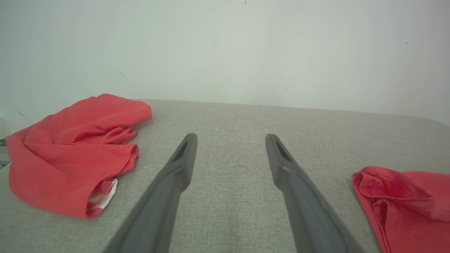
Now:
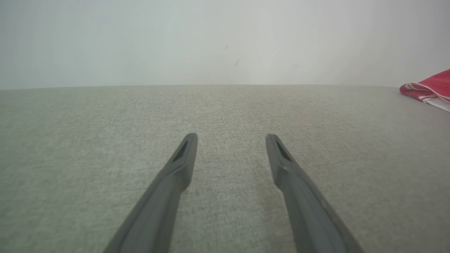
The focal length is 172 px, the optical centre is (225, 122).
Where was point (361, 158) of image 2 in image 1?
[350, 152]
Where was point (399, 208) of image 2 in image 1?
[358, 171]
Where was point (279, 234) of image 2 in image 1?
[303, 166]
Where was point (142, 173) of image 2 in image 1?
[254, 143]
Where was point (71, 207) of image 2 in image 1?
[235, 149]
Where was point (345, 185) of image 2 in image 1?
[335, 159]
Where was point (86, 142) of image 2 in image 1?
[228, 130]
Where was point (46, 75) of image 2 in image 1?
[166, 90]
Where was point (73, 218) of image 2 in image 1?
[237, 152]
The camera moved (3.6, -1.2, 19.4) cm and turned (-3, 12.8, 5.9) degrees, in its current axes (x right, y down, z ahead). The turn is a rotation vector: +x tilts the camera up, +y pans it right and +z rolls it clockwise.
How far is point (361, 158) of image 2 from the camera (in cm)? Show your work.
Match in image 1: (350, 152)
Lens distortion: small
With the camera's turn undone = (350, 152) rotated by (3, -12.8, -5.9) degrees = (300, 130)
Shift in x = 300 - 361 = -61 px
Pixels from centre = 300 - 225 = 75 px
Depth = (focal length * move right - pixels from centre * move ahead) / shift = (172 * 3.6 - 75 * 19.4) / (-61) = (619.2 - 1455) / (-61) = -835.8 / (-61) = 13.7 cm
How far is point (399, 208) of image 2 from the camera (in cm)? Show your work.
Match in image 1: (358, 171)
Lens distortion: too large to triangulate
Depth ≈ 10.2 cm
